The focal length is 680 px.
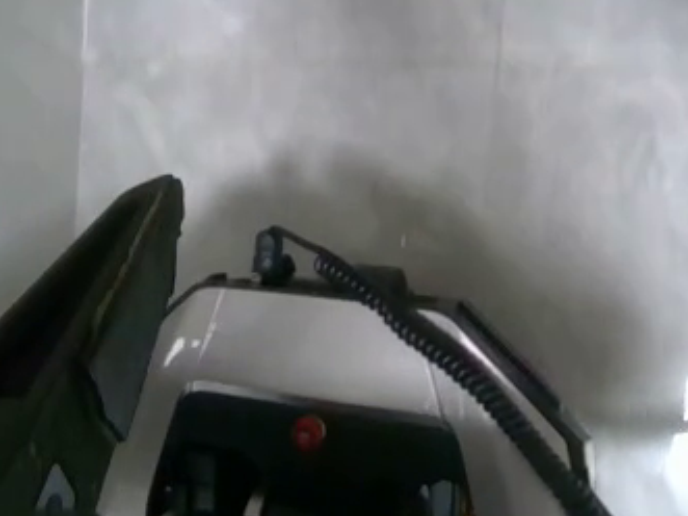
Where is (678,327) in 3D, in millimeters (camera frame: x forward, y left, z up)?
(725, -364, -76)

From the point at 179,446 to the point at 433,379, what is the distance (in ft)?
0.818

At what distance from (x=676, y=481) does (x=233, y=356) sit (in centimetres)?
50.4

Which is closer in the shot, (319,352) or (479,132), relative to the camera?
(319,352)

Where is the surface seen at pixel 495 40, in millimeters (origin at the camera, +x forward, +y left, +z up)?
(760, -174, 250)

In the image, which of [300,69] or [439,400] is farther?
[300,69]

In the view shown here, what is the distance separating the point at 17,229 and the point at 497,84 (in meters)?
0.633

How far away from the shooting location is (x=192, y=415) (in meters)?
0.635

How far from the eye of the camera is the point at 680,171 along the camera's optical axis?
703 mm

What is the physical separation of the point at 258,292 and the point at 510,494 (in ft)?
0.865

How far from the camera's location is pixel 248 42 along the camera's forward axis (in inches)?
34.23

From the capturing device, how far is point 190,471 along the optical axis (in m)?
0.645

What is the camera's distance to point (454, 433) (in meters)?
0.552

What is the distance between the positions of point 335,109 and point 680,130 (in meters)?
0.397

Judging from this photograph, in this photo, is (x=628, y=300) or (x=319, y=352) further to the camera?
(x=628, y=300)

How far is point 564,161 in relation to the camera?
74.5 centimetres

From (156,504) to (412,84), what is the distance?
52.0 centimetres

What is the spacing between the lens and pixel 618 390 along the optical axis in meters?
0.753

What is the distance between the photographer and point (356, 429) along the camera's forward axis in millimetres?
581

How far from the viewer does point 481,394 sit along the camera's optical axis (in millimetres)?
541

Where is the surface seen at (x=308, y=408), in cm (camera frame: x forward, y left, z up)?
(59.4, 2.9, -12.7)
